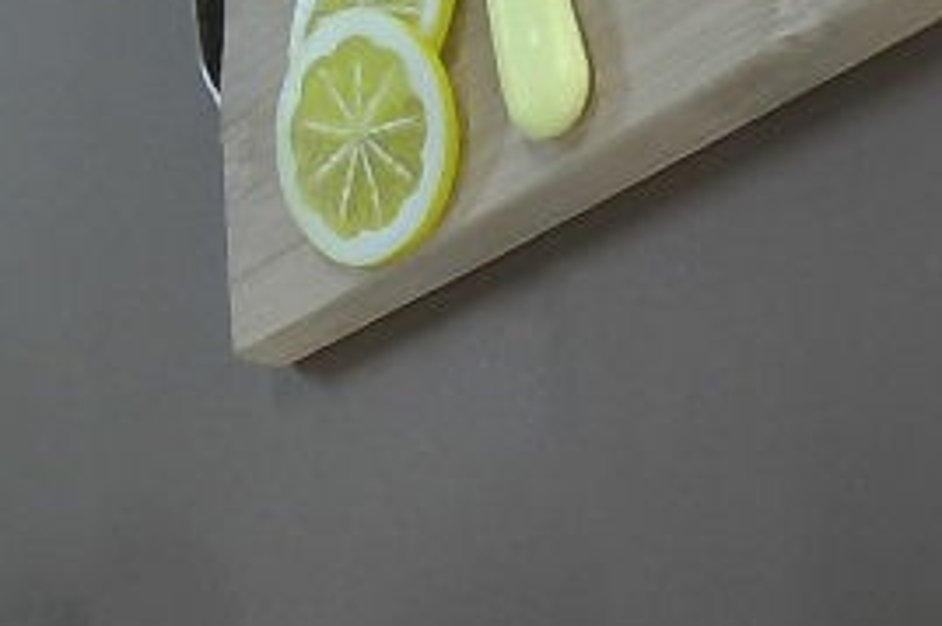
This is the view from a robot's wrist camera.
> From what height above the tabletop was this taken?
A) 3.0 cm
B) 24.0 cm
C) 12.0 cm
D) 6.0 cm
B)
